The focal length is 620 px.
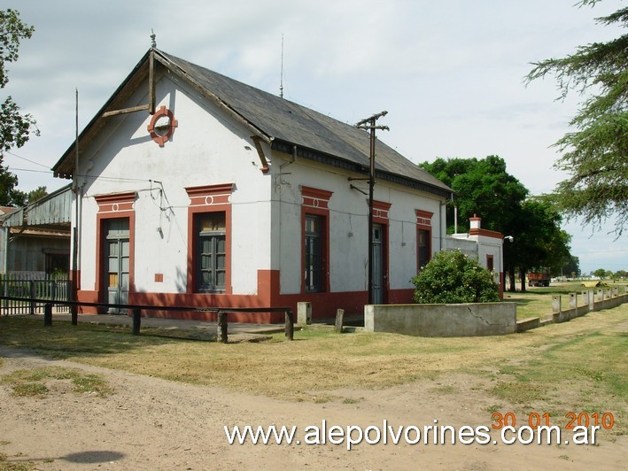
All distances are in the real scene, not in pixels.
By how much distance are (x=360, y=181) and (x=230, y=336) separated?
8.63 metres

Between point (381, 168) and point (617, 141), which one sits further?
point (381, 168)

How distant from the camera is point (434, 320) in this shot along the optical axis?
1484cm

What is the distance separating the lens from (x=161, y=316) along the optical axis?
59.4ft

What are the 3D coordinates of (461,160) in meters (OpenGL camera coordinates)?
(11.60, 5.91, -49.30)

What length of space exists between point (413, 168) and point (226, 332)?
53.9 feet

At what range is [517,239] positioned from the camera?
155 feet

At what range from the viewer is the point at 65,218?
901 inches

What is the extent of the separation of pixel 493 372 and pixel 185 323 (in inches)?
364

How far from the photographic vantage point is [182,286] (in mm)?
17753

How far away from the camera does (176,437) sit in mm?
5907

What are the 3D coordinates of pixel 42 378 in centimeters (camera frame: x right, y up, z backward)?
(-355, -188, -820)

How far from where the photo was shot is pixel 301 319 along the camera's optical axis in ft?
50.6

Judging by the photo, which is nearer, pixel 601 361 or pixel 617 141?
pixel 601 361

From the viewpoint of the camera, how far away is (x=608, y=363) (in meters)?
10.5

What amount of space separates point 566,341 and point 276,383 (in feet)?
28.0

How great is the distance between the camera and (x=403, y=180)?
22545mm

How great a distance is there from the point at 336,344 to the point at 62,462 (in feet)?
25.6

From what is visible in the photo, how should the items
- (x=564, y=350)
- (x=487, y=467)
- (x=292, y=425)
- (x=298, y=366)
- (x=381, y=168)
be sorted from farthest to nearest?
1. (x=381, y=168)
2. (x=564, y=350)
3. (x=298, y=366)
4. (x=292, y=425)
5. (x=487, y=467)

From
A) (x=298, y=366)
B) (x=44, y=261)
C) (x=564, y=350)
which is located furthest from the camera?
(x=44, y=261)

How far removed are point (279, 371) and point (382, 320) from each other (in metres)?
5.49

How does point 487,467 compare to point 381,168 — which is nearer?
point 487,467

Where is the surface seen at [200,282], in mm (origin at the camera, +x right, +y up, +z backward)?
(-3200, -1337, -17643)
